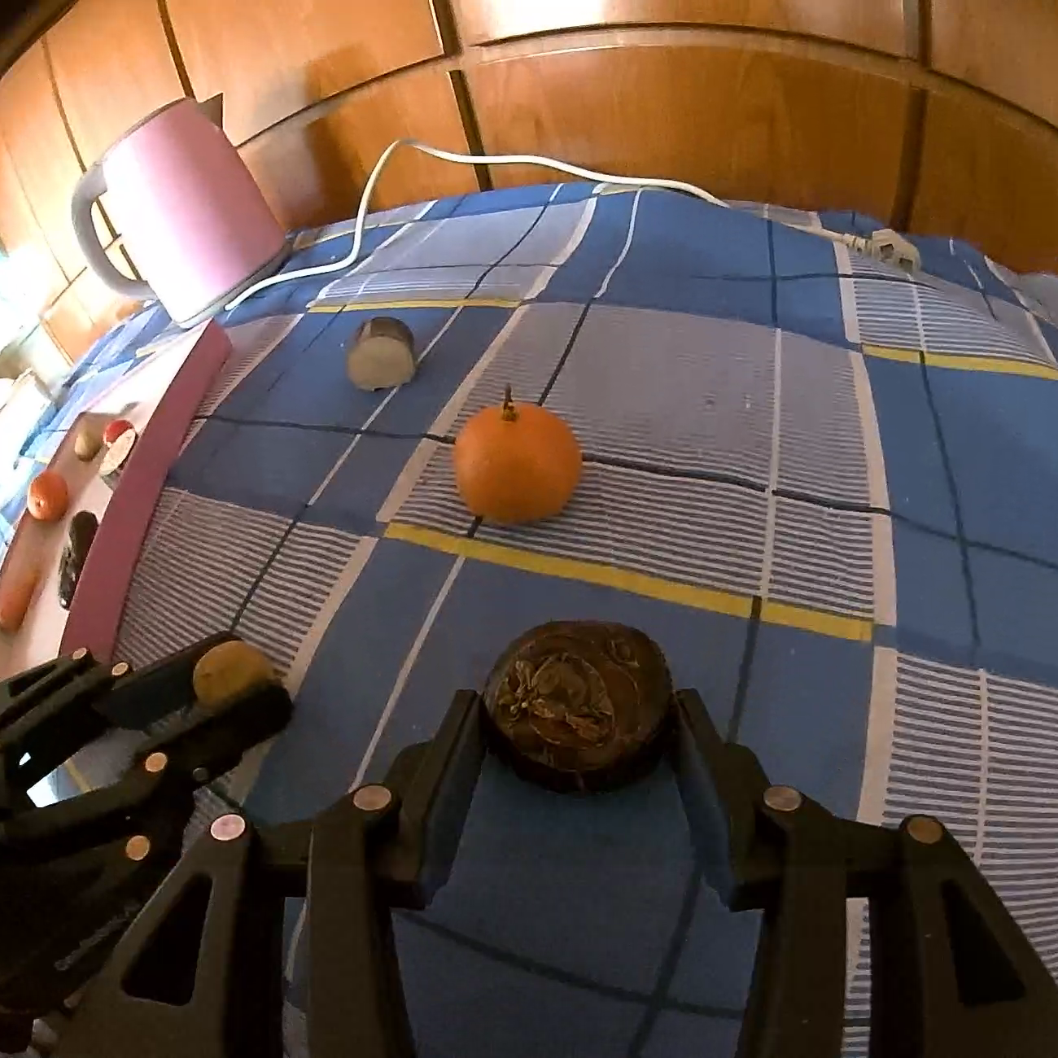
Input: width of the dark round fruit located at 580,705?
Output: It's about 4.1 cm across.
